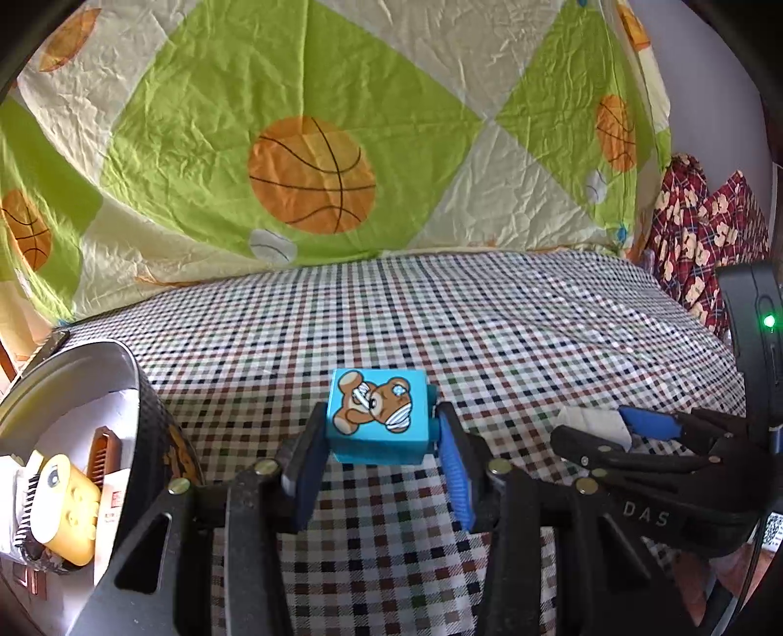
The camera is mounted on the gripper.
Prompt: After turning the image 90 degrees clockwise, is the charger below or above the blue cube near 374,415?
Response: below

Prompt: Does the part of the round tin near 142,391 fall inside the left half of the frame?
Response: yes

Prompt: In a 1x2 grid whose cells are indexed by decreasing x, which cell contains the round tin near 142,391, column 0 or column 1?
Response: column 1

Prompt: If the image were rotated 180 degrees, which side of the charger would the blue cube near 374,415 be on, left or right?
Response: right

